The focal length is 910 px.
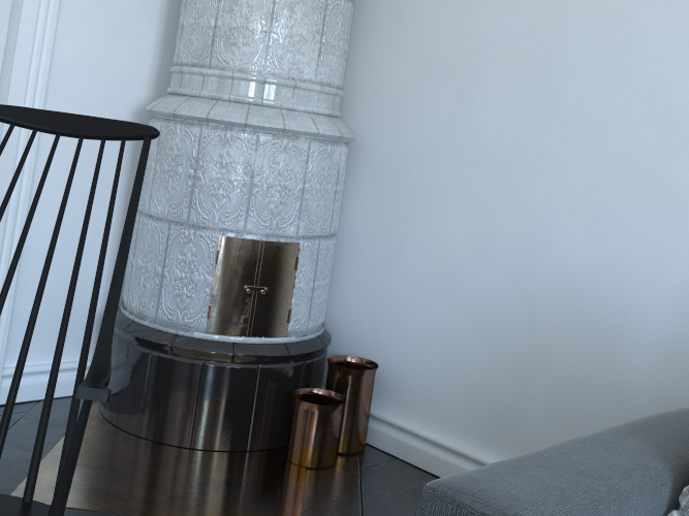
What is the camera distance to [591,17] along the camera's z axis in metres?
2.63

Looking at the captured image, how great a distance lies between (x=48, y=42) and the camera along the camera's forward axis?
296 centimetres

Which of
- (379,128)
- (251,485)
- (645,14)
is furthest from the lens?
(379,128)

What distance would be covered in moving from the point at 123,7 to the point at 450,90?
3.92ft

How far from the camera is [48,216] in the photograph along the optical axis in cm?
313

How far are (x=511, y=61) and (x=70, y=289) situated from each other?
1.61 metres

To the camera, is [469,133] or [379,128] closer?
[469,133]

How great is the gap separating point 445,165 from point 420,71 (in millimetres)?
350

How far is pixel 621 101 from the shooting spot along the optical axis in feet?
8.44

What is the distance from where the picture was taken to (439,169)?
305 cm

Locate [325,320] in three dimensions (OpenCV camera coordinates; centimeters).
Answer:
(-7, 22, 343)

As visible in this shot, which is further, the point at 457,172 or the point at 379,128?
the point at 379,128

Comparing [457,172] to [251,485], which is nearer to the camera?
[251,485]

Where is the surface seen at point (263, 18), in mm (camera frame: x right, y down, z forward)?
(-264, -772, 2879)

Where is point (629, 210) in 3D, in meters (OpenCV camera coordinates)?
(0.81, -0.13, 2.57)

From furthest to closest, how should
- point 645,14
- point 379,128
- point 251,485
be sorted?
1. point 379,128
2. point 251,485
3. point 645,14

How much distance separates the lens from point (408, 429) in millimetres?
3120

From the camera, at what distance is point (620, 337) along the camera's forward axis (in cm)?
261

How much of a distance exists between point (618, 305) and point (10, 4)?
2.12 m

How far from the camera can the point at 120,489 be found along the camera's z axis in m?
2.63

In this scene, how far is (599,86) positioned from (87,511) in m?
1.81

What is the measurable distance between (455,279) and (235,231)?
28.7 inches

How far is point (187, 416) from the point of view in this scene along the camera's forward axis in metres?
2.98
